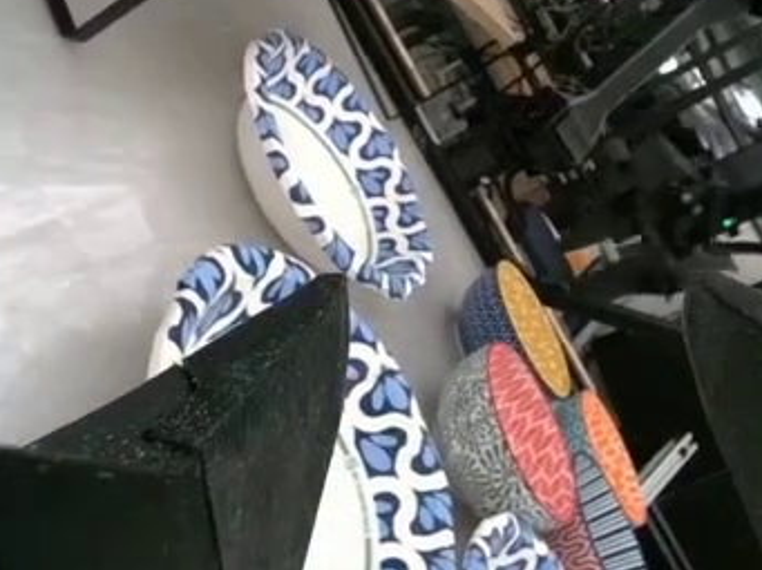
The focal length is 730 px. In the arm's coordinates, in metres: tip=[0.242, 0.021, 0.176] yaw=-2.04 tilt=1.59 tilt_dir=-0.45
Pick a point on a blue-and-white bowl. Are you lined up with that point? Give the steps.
Blue-and-white bowl: at (327, 175)
Spot straight below the gripper: left of the picture
Offset right in the picture ≈ 0.040 m
Offset up in the picture ≈ 0.381 m
Picture right, in the arm's axes = (cos(yaw), sin(yaw)) = (cos(-2.04), sin(-2.04)) = (-0.452, -0.892)
Picture up, in the arm's axes = (-sin(yaw), cos(yaw)) = (0.892, -0.452)
Move = offset right × picture right + offset up × picture up = 0.040 × (-0.452, -0.892) + 0.381 × (0.892, -0.452) = (0.322, -0.208) m
New position = tip + move = (0.242, 0.021) + (0.322, -0.208) = (0.564, -0.187) m
Length of the move = √(0.322² + (-0.208)²) = 0.383 m
Lined up (within 0.02 m)? 0.383 ≥ 0.02, so no
